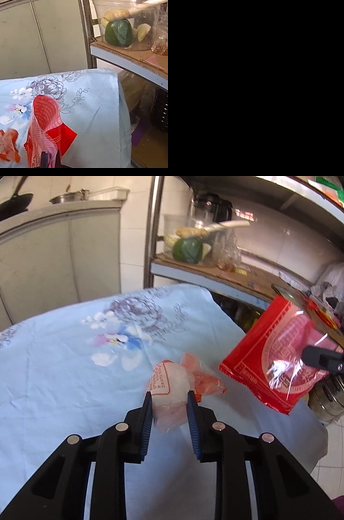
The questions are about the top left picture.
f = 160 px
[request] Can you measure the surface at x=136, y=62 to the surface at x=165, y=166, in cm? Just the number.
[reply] 44.3
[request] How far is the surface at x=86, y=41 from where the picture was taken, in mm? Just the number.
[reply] 556
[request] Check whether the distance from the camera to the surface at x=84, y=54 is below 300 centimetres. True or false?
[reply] true
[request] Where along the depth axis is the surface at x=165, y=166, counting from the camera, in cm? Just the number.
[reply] 52.5
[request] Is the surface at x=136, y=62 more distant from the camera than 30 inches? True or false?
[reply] false
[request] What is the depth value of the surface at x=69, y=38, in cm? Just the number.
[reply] 105.3
